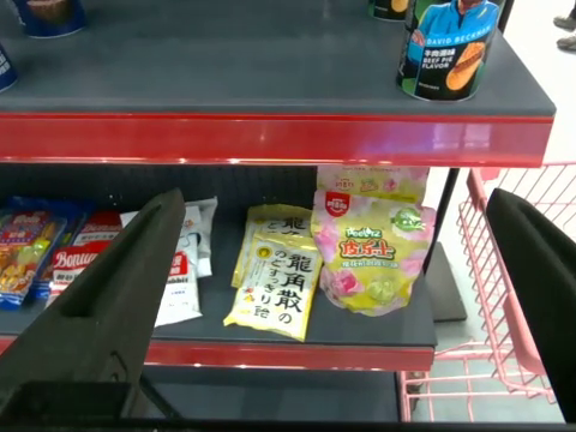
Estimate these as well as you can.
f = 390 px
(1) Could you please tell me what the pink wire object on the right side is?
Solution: A shopping cart or basket
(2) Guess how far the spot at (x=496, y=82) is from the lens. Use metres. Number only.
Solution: 0.317
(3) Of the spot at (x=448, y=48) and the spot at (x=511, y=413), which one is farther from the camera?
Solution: spot at (x=511, y=413)
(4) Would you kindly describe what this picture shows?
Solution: A gripper reaches toward dark shelves with red edges that hold packaged snacks and candies below and cans above, with a pink wire cart or basket to the right.
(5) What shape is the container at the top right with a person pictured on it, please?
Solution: Cylindrical
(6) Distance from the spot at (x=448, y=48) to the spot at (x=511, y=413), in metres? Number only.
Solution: 0.991
